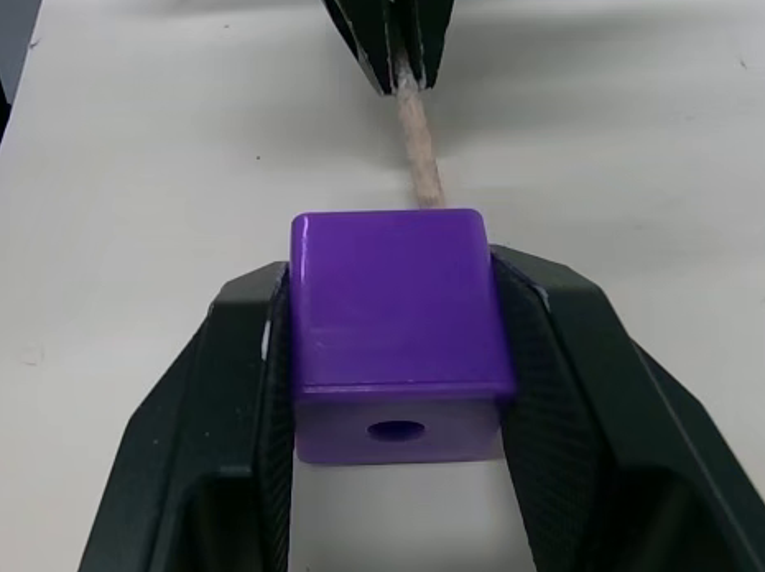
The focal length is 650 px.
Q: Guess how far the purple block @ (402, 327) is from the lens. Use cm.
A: About 8.2 centimeters
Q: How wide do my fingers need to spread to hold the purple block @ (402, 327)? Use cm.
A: About 2.7 centimeters
